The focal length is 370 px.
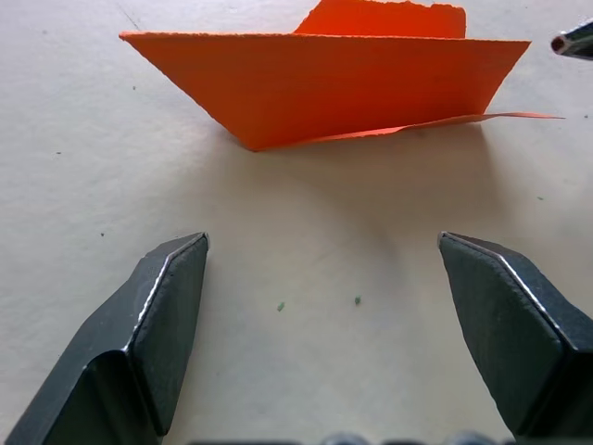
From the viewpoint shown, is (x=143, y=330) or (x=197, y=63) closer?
(x=143, y=330)

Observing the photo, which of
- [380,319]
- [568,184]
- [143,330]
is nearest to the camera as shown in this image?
[143,330]

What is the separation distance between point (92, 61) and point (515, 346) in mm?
151

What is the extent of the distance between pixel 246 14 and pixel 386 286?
0.130 m

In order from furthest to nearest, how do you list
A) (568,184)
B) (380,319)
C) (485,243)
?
(568,184), (380,319), (485,243)

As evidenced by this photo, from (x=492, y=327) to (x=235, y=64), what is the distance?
88mm

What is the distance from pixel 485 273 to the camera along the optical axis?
7.9cm

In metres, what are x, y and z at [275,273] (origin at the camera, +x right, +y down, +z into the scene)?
(-0.006, 0.016, 0.110)

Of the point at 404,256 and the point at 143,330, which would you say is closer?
the point at 143,330

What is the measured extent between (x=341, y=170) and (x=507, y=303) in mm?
77

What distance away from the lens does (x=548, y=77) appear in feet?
0.680

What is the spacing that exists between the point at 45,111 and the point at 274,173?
0.245 ft

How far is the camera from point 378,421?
0.099m

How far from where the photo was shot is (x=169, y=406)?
0.069 meters

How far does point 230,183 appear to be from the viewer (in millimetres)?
120

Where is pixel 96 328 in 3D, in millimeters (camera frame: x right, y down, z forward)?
(-34, 18, 61)

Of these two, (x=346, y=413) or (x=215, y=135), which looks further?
(x=215, y=135)

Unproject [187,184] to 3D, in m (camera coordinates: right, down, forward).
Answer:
(-0.035, -0.012, 0.116)

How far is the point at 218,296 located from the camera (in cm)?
10.3

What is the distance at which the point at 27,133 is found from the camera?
4.27 inches

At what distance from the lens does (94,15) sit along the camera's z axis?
136mm

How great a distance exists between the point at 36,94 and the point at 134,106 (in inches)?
1.14

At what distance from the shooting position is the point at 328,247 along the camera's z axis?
0.119m
